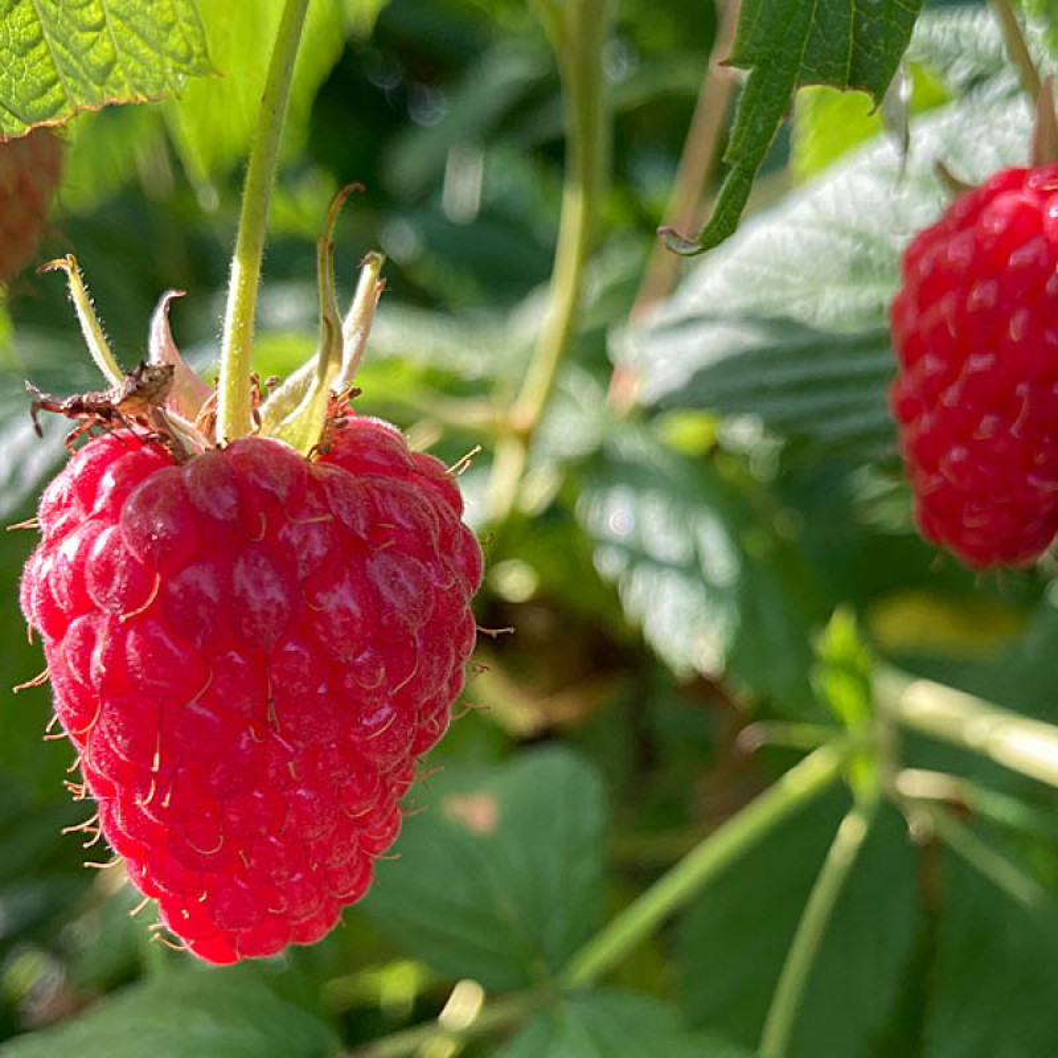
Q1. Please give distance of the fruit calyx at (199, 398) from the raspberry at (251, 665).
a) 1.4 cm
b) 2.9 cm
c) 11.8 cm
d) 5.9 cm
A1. a

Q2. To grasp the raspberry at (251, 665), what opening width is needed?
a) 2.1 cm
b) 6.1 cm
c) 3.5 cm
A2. a

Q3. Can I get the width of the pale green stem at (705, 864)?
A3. 0.2 cm.

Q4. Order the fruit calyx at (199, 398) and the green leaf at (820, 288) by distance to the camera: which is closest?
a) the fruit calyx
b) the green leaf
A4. a

